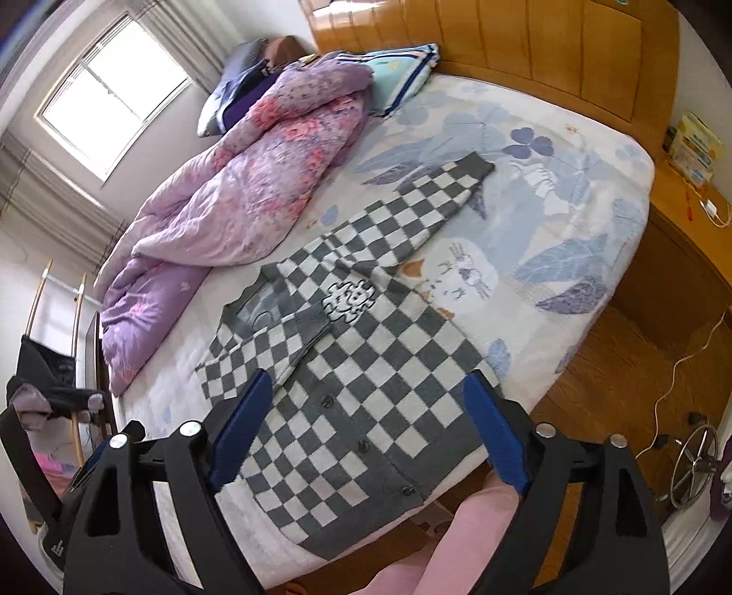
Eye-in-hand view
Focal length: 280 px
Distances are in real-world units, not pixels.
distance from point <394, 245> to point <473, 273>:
7.7 inches
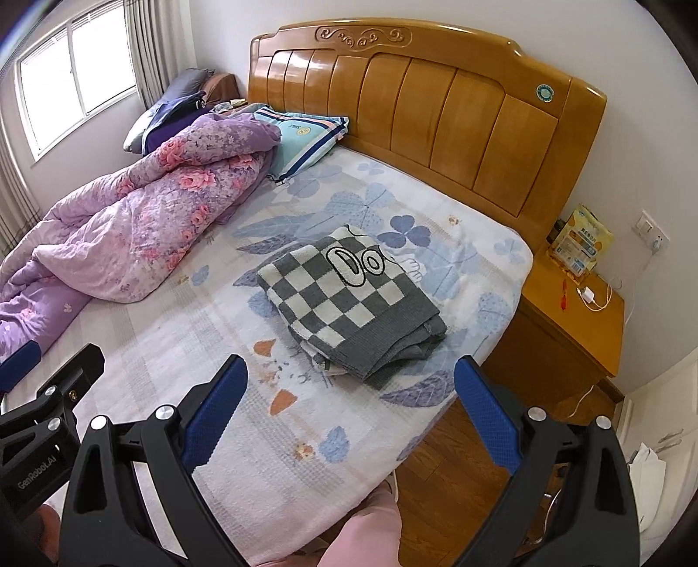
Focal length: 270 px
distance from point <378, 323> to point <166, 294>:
23.7 inches
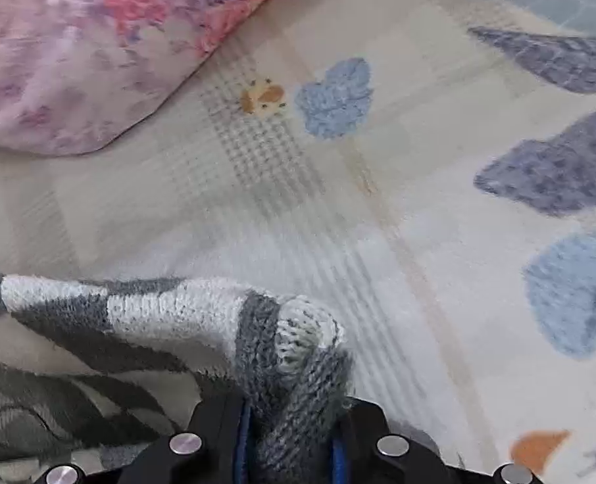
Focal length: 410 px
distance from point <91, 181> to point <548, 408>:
18.0 inches
